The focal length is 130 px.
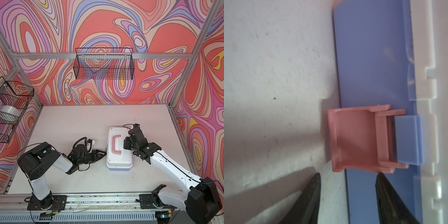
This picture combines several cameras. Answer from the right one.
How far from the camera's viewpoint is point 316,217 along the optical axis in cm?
8.6

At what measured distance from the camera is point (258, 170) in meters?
0.069

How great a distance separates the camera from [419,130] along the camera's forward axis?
0.078 meters

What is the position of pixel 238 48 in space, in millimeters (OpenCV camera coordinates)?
(-46, -28, 64)

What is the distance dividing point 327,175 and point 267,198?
0.050 metres

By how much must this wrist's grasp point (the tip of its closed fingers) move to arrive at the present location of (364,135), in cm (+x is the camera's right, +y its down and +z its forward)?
(1.5, -3.1, 0.7)

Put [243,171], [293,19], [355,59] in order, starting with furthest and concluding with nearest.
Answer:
1. [355,59]
2. [293,19]
3. [243,171]

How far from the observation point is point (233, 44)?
0.062 metres

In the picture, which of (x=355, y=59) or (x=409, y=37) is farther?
(x=355, y=59)

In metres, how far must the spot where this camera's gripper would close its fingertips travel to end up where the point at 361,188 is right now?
0.038

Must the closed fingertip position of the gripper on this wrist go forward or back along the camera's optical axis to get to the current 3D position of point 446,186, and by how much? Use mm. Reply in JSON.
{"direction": "back", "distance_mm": 20}

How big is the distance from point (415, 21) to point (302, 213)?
0.398 ft

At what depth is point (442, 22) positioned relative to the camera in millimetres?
68

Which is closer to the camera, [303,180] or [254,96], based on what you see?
[254,96]

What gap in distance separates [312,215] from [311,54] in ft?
0.346

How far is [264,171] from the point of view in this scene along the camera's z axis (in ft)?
0.235

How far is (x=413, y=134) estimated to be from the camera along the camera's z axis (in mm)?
77

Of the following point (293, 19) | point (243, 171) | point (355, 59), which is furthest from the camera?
point (355, 59)

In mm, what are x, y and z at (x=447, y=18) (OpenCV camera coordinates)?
(66, -52, 67)

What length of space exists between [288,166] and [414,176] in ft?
0.281

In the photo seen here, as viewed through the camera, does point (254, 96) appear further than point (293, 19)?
No

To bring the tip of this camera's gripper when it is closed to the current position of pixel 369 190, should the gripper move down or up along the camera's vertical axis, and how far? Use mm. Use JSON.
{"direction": "down", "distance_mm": 20}

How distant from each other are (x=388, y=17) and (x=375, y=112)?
2.66 inches

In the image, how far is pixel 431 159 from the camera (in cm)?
7.6

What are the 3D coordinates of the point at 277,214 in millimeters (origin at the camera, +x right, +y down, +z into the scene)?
(-33, 55, 76)

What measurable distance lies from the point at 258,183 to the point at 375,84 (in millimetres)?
97

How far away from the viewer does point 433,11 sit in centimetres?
7.0
